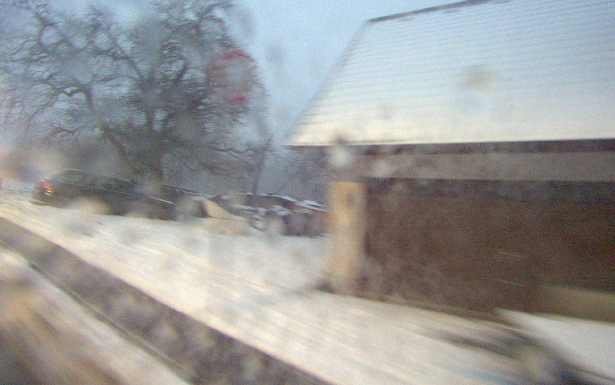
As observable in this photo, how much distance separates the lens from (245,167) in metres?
11.5

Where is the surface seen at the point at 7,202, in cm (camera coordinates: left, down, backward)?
(960, 6, -1006)

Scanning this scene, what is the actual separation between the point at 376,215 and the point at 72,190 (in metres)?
9.84

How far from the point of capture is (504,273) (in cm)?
512

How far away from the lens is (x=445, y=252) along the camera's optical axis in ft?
18.0

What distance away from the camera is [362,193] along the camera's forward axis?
604cm

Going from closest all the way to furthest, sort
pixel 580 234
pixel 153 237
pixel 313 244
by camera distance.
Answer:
pixel 580 234
pixel 153 237
pixel 313 244

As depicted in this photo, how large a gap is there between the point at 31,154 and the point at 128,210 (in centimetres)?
464

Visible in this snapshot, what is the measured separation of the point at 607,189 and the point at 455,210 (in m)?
2.04

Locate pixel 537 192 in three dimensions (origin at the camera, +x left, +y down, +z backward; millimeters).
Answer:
(-3603, -133, -4980)

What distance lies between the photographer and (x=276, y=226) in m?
13.0

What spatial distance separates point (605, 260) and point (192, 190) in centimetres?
1849

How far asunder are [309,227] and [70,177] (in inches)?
362

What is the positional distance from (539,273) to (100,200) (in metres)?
12.2

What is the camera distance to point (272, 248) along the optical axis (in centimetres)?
854

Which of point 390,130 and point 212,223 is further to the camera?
point 212,223

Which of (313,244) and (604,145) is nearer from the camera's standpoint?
(604,145)

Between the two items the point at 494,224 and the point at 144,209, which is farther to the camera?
the point at 144,209

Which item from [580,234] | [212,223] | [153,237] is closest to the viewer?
[580,234]

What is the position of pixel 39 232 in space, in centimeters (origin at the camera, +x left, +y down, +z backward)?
(550, 61, -646)

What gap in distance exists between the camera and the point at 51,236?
619cm

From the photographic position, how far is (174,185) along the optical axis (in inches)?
661

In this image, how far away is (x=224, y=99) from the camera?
346 cm
